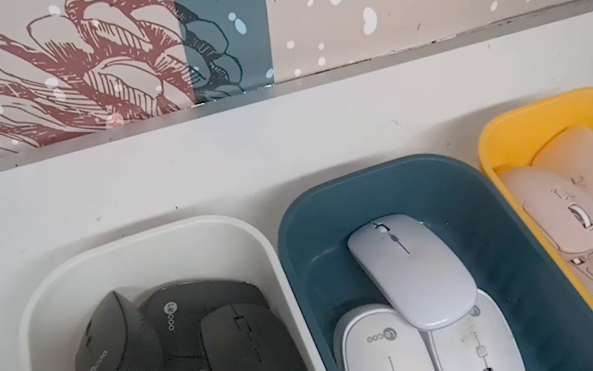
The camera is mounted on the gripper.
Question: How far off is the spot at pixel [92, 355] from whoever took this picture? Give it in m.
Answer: 0.297 m

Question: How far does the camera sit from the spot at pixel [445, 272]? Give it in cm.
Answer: 33.5 cm

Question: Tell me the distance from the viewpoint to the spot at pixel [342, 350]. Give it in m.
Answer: 0.324 m

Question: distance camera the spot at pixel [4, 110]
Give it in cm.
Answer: 47.8 cm

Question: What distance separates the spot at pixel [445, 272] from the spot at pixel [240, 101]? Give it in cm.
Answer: 29.3 cm

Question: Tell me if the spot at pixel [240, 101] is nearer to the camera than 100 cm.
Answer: Yes

